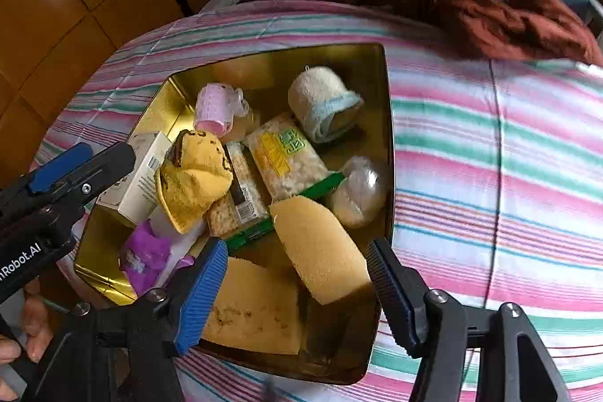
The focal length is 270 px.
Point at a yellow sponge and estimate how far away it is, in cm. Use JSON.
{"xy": [330, 265], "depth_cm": 13.4}
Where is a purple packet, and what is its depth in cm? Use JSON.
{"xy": [145, 253], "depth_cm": 17.6}
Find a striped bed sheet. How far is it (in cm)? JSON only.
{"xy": [506, 153], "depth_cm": 20.2}
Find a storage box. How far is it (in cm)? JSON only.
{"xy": [130, 197], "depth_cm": 22.4}
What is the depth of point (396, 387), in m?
0.13
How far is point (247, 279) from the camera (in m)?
0.16
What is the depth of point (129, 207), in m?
0.22
